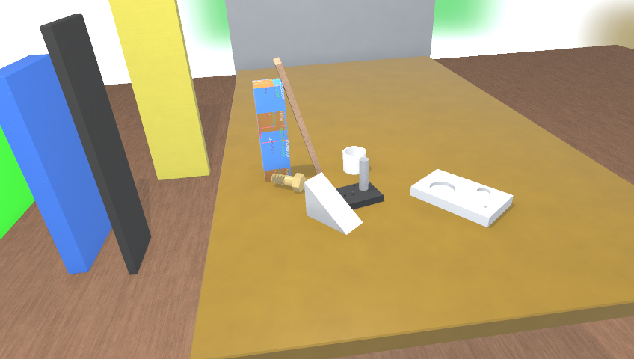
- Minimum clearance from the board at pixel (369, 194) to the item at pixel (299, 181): 5.8cm
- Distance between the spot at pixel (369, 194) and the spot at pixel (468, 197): 16.9cm
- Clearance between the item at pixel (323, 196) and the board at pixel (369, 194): 0.4cm
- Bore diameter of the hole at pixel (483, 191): 2.3cm
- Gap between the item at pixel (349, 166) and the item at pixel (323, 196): 12.2cm
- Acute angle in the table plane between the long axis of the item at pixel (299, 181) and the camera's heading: 65 deg
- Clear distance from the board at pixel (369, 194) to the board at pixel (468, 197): 5.4cm
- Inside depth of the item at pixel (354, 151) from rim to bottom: 3.9cm
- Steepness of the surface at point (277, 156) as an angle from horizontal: 90 deg
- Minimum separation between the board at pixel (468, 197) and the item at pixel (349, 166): 12.1cm
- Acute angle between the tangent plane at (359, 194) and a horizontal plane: 2 deg
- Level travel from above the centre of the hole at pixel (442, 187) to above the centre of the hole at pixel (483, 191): 7.0cm
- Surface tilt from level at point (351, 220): 37 deg
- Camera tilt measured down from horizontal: 30 deg
